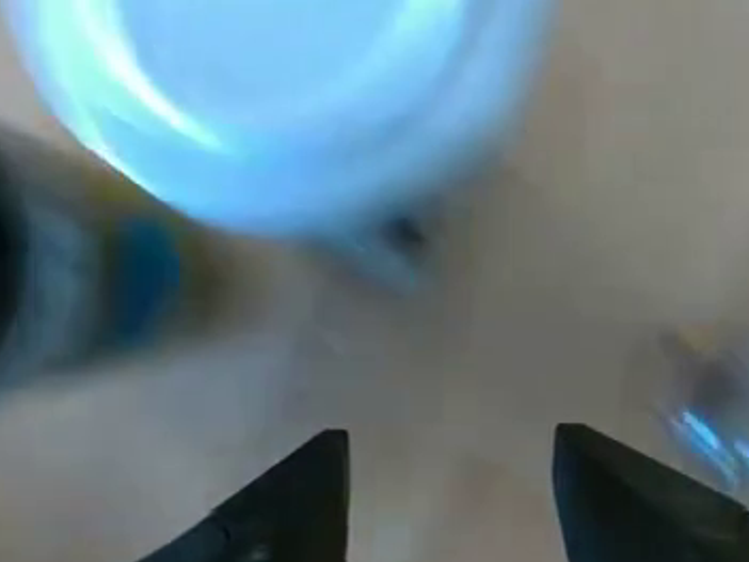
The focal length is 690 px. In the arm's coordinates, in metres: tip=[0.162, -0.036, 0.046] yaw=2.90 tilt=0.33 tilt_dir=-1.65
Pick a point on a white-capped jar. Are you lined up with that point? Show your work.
White-capped jar: pixel (293, 80)
Where the gripper would land: (437, 409)
Offset right in the image: about -0.014 m
Offset up in the image: about 0.042 m
Image right, in the arm's axes = (cos(yaw), sin(yaw)) = (cos(2.90), sin(2.90)) = (-0.971, 0.239)
Image up, in the arm's axes = (-sin(yaw), cos(yaw)) = (-0.239, -0.971)
Move = offset right * image right + offset up * image up = -0.014 * (-0.971, 0.239) + 0.042 * (-0.239, -0.971) = (0.004, -0.044) m
Target = tip + move = (0.162, -0.036) + (0.004, -0.044) = (0.166, -0.080) m
Distance to move = sqrt(0.004^2 + (-0.044)^2) = 0.044 m
Lined up (within 0.02 m)? 0.044 >= 0.02, so no
